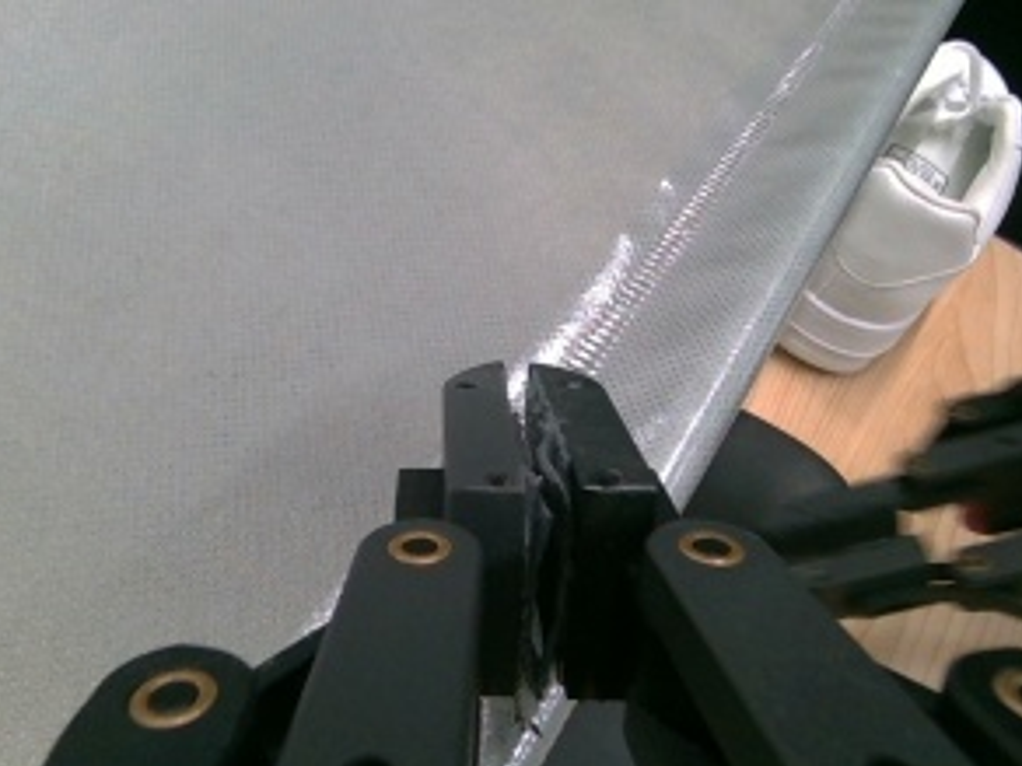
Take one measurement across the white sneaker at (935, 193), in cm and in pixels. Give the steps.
Actual size: about 17.5 cm
Edge pixels: (836, 370), (999, 80)
Size in the image = sqrt((999 - 836)^2 + (370 - 80)^2) = 333 px
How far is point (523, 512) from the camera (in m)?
0.081
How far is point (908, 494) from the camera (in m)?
0.228
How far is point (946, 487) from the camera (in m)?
0.223
